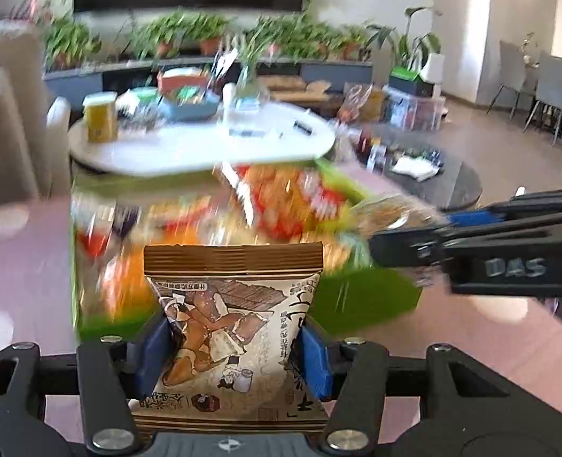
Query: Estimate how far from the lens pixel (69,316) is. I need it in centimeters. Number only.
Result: 29.8
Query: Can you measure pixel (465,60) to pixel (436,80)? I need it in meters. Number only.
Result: 1.404
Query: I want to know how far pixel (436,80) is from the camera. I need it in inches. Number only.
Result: 115.9
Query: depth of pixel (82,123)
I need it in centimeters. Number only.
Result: 105.9
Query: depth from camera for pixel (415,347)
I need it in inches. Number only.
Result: 12.2
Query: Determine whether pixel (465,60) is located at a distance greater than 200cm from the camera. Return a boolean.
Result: true
